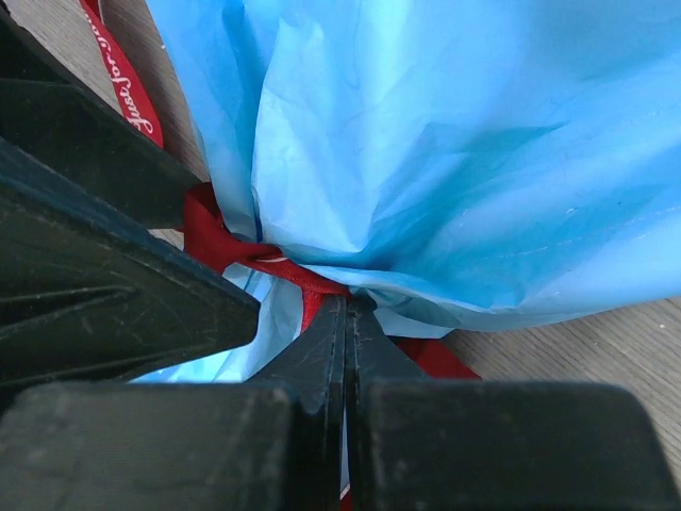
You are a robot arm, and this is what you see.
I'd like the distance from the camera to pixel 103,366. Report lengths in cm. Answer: 10.6cm
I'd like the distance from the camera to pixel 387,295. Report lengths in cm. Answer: 12.6cm
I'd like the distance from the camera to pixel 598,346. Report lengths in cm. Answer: 15.6cm
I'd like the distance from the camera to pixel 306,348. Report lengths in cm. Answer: 9.9cm
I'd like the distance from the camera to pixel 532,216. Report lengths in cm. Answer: 11.0cm
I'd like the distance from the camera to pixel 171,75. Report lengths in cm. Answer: 22.2cm
